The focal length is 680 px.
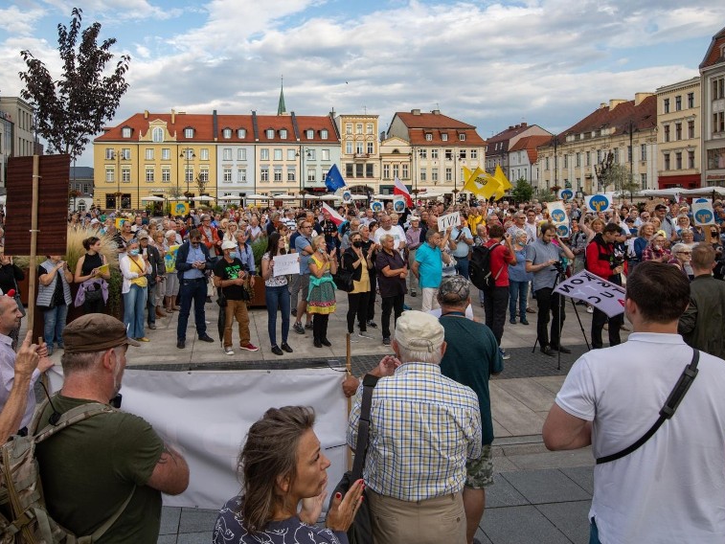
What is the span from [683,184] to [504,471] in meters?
64.5

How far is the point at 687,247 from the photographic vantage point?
8.41 metres

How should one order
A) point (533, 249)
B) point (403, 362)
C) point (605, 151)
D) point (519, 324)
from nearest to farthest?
point (403, 362), point (533, 249), point (519, 324), point (605, 151)

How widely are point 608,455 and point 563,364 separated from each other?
22.9ft

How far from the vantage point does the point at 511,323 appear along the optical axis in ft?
41.7

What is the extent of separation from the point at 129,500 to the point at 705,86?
65.5m

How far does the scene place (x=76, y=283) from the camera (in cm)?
1093

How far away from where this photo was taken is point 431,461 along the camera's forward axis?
10.3 feet

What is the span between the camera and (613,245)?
415 inches

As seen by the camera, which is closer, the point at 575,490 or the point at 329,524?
the point at 329,524

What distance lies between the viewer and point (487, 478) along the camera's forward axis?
4.05 metres

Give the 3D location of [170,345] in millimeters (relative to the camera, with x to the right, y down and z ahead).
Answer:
(-3111, 1190, 11056)

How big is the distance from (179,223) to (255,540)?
1758 centimetres

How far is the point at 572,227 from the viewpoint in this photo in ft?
54.0

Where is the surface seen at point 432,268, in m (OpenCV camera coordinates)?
(1.09, -0.05, 10.61)

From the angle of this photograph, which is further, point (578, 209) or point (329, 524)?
point (578, 209)

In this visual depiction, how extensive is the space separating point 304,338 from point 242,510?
369 inches

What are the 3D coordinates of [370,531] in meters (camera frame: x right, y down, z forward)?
(0.04, 1.21, 3.19)

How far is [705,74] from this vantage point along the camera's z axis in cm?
5778

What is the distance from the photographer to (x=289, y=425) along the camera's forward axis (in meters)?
2.34

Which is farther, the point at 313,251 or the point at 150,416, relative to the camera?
the point at 313,251

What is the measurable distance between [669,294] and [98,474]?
233 cm

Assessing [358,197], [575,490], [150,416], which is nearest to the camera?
[150,416]
